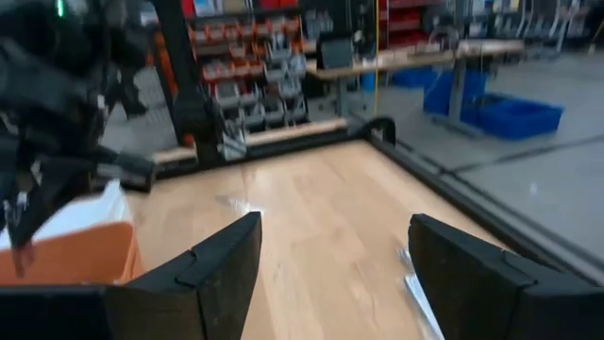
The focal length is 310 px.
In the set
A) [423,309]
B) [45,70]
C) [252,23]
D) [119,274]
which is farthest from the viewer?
[252,23]

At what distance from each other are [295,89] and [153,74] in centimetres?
116.5

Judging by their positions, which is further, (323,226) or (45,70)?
(323,226)

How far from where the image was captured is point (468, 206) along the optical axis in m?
0.447

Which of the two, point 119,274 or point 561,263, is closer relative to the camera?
point 561,263

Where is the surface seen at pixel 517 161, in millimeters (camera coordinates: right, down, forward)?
(1637, -71, 2304)

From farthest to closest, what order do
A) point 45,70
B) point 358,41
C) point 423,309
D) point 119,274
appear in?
point 358,41
point 119,274
point 423,309
point 45,70

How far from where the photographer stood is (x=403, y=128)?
3.204 metres

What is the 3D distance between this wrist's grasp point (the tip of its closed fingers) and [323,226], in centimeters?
36.3

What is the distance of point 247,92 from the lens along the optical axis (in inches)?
87.98

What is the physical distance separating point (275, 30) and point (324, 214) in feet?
6.291

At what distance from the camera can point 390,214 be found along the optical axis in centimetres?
47.3

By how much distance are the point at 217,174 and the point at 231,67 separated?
1709mm

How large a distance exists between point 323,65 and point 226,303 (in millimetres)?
2272

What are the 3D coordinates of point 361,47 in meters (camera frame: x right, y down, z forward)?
(0.510, -1.076, 2.644)

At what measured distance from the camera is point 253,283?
9.4 centimetres

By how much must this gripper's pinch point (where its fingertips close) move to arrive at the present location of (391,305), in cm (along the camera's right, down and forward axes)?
(8.4, 12.6, 21.7)

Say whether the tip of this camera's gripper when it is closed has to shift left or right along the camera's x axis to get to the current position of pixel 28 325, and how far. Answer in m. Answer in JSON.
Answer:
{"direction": "left", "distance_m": 0.044}

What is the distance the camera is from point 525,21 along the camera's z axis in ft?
15.137

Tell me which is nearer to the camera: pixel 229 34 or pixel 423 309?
pixel 423 309

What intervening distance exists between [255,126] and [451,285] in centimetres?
230.7

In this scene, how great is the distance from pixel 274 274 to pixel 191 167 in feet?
1.237

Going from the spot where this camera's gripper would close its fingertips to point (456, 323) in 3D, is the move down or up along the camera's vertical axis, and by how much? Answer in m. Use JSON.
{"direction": "down", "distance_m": 0.020}

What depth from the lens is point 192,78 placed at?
0.590m

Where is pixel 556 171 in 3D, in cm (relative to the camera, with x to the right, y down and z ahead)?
(178.1, 0.1, 212.0)

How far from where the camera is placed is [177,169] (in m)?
0.664

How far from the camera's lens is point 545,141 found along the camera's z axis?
257.0 cm
